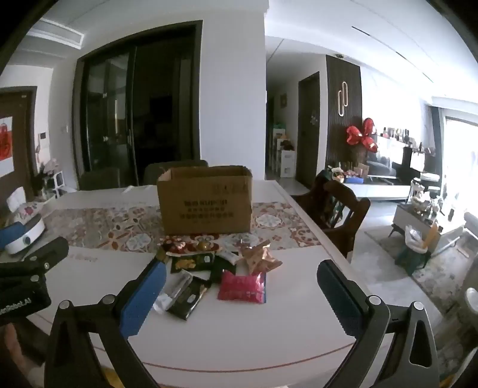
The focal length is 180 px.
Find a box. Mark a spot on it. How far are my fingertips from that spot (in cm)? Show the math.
Where the fingertips would meet: pixel (243, 256), depth ≈ 12.9 cm
Box: pixel (200, 200), depth ≈ 43.0 cm
Forward = object depth − fingertip depth = 43.0 − 12.9 = 30.1 cm
Right of the fingertips ≈ -10.0 cm
Down from the fingertips ≈ -4.9 cm
Straight-line distance = √(forward² + right² + down²) = √(30.1² + (-10.0)² + (-4.9)²) = 32.1 cm
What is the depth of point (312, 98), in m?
2.689
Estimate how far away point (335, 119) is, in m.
2.263
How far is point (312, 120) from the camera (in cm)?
286.7
